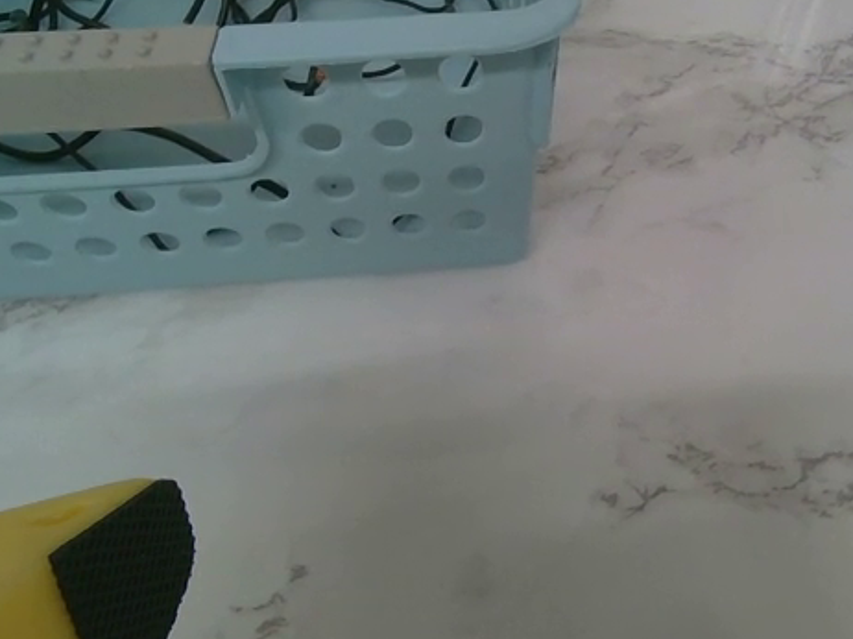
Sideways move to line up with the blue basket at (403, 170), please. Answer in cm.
Best guess: 2.9 cm to the left.
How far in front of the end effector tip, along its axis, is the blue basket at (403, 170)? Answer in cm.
The blue basket at (403, 170) is 8.0 cm ahead.
